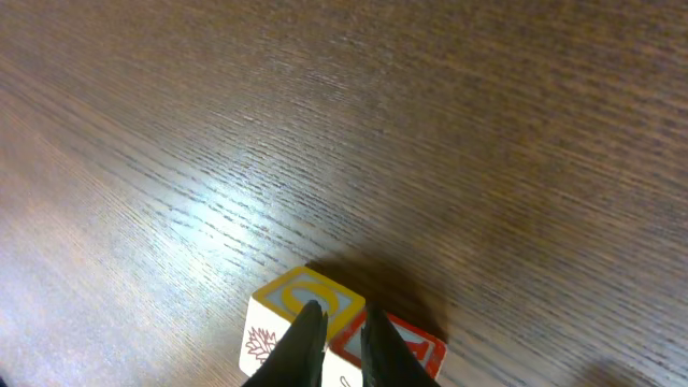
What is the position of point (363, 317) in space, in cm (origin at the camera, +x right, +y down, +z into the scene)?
(0.7, 4.1, 11.3)

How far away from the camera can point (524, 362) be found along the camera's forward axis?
10.2 cm

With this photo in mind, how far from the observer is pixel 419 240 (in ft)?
0.364

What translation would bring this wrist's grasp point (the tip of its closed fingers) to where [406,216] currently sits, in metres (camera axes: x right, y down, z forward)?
(0.021, -0.027, 0.017)

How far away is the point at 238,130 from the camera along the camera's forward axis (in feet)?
0.460

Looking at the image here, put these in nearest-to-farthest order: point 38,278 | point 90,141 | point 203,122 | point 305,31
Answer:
point 305,31 < point 203,122 < point 90,141 < point 38,278

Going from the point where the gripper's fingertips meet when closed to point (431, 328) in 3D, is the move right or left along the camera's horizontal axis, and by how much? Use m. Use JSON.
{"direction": "right", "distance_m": 0.030}

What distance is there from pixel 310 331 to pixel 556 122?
79 mm

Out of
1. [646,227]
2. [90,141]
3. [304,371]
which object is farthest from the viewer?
[90,141]

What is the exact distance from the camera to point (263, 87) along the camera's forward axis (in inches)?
5.12

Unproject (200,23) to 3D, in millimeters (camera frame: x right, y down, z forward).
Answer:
(-57, -69, 140)

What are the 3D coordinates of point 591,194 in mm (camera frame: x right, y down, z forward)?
(63, 0, 87)

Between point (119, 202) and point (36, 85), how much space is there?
0.101 metres

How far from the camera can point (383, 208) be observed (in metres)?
0.115

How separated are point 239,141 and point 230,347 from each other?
9.9 cm

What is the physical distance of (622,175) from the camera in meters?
0.083

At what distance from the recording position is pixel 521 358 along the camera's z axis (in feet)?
0.334

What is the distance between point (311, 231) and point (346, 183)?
0.081 feet

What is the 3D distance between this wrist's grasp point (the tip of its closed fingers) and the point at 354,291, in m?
0.032

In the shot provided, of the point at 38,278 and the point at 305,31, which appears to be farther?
the point at 38,278

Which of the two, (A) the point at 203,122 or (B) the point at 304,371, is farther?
(A) the point at 203,122

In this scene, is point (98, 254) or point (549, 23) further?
point (98, 254)

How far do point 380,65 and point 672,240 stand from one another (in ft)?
0.284

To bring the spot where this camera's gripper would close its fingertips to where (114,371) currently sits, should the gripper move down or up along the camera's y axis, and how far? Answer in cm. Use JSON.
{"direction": "down", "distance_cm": 8.5}

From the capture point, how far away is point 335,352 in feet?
0.321

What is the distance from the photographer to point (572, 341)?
95mm
